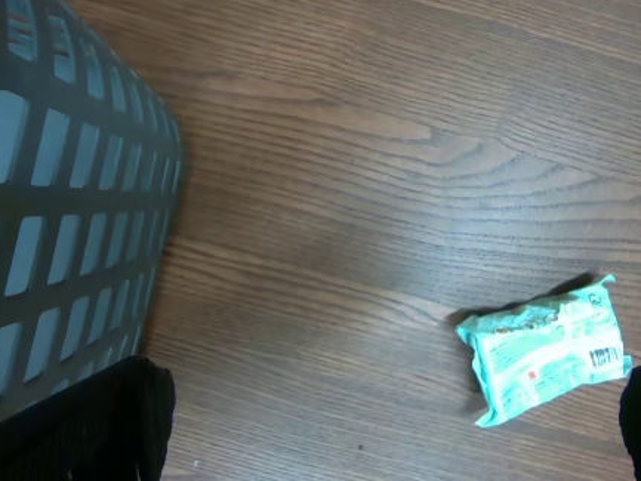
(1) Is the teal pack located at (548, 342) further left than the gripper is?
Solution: No
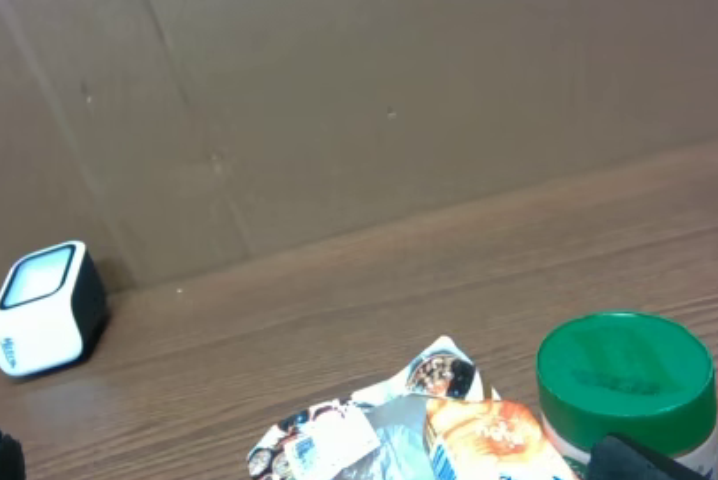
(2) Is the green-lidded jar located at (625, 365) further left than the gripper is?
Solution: No
